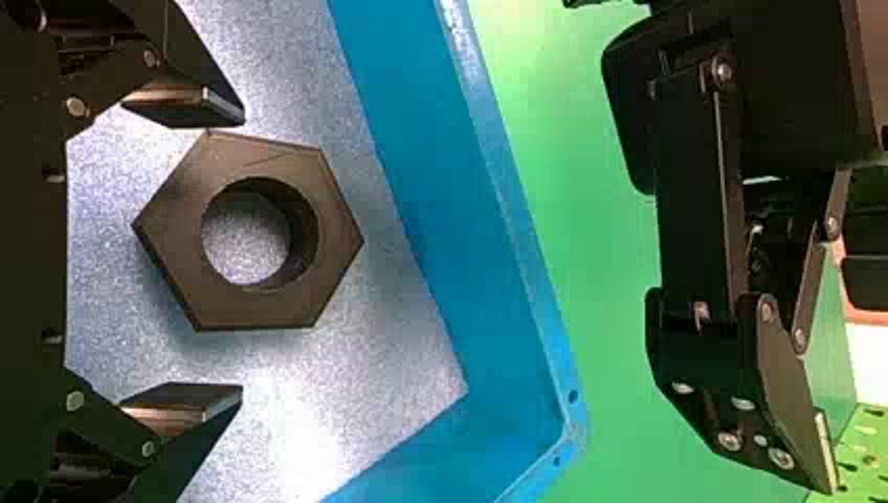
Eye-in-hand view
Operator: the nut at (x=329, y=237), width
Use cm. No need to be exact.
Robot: 8 centimeters
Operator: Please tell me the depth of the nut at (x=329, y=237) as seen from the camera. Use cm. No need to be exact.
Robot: 22 centimeters
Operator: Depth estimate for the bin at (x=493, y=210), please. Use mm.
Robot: 235 millimeters
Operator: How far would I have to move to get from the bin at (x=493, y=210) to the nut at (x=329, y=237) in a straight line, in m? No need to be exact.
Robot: 0.08 meters
